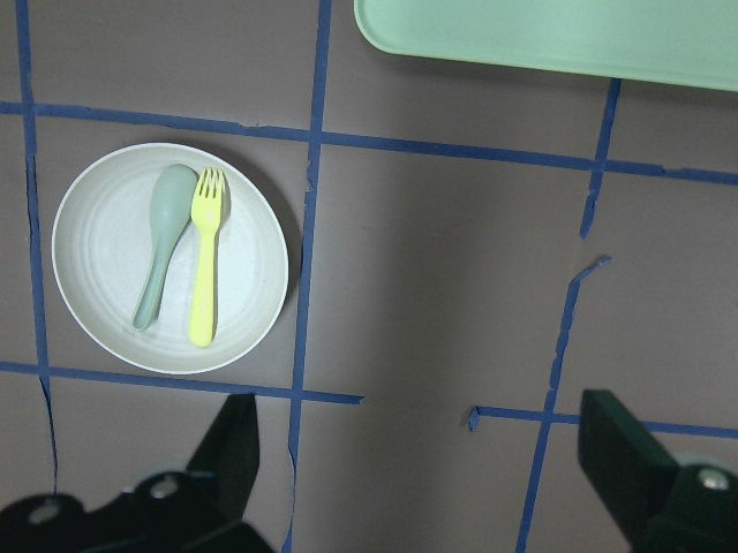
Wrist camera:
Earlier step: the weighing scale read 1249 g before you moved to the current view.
<question>From where this photo was taken, how far away is the plate at (105, 265) (cm)? Tell me briefly.</question>
<answer>About 47.5 centimeters from the camera.</answer>
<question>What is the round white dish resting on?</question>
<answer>The grey-brown taped surface</answer>
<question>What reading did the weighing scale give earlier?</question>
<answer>1249 g</answer>
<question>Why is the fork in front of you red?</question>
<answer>It isn't red; it's yellow</answer>
<question>Say how far the spot at pixel (151, 348) is from the plate at (105, 265). In cm, please. Answer in a sentence.</question>
<answer>The distance is about 8.6 centimeters.</answer>
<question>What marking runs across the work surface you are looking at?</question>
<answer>A grid of blue tape lines</answer>
<question>Work out how far the spot at pixel (635, 255) is from the fork at (205, 271). In cm, please. Tell me briefly.</question>
<answer>Around 37.3 centimeters.</answer>
<question>Can you tell how far the fork at (205, 271) is from the camera (cm)? Tell me briefly.</question>
<answer>Somewhere near 46.1 centimeters.</answer>
